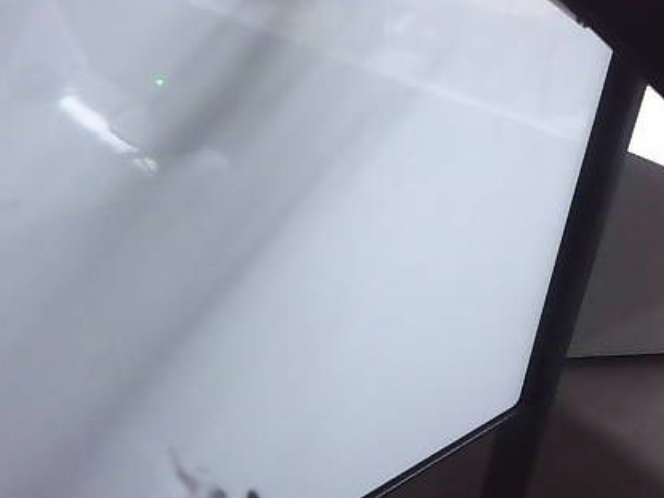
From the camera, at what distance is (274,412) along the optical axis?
18.81 inches

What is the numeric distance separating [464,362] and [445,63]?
0.281 metres

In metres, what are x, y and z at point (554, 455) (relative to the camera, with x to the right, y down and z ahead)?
(0.486, 0.452, 1.635)

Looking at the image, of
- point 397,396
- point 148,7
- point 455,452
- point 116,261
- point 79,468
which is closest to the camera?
point 148,7

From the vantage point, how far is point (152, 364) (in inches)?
15.33

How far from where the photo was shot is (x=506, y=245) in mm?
578

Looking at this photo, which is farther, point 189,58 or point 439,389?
point 439,389

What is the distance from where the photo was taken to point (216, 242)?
1.247 feet

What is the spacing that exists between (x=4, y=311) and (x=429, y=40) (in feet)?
0.880

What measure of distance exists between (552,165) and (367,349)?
207 mm

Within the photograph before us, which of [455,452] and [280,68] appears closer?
[280,68]

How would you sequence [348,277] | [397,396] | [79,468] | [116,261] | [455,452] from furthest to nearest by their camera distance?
[455,452], [397,396], [348,277], [79,468], [116,261]

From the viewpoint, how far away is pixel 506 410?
717 millimetres

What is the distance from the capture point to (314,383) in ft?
1.615

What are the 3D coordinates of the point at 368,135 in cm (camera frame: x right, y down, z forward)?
(2.1, -6.6, 41.9)

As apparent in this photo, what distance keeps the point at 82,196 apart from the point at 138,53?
0.067 metres

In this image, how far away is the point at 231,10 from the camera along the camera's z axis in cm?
32.2

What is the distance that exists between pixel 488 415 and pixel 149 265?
0.439 m

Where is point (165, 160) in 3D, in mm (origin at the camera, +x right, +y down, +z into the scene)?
(-78, -41, 336)

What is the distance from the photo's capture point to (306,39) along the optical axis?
35.8 centimetres

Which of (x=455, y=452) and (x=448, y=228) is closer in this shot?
(x=448, y=228)

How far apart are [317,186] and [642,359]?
1.779m

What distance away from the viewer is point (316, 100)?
14.96 inches
